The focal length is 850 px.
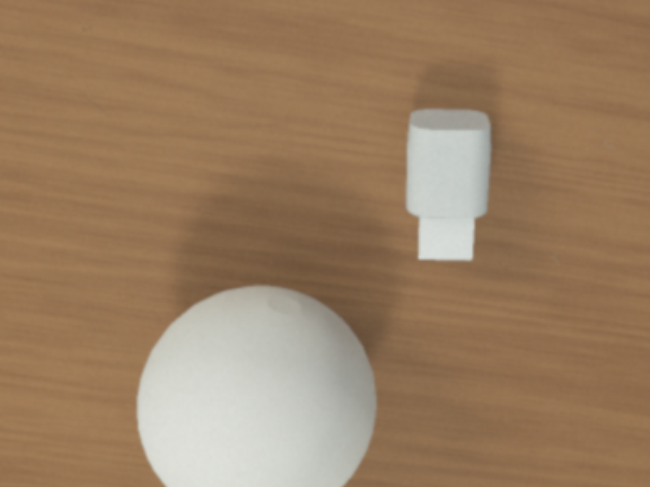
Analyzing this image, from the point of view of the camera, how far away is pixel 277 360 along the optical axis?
18.9 centimetres

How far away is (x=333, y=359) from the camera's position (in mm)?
195

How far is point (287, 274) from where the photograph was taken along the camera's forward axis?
23.1 centimetres

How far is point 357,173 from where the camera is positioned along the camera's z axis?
217mm

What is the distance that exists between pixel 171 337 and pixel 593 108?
0.116m

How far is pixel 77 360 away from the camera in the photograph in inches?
9.75

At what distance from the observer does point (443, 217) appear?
20.1 cm

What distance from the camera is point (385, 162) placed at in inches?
8.47

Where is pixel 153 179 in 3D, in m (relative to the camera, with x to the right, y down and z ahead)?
(-0.043, -0.016, 0.222)

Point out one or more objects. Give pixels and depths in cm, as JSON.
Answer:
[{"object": "bulb", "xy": [251, 429], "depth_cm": 18.4}, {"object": "plug", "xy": [447, 178], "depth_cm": 19.6}]

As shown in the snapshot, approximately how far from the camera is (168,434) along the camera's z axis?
0.191 metres

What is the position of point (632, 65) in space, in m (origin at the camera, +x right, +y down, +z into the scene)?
(0.074, -0.043, 0.200)
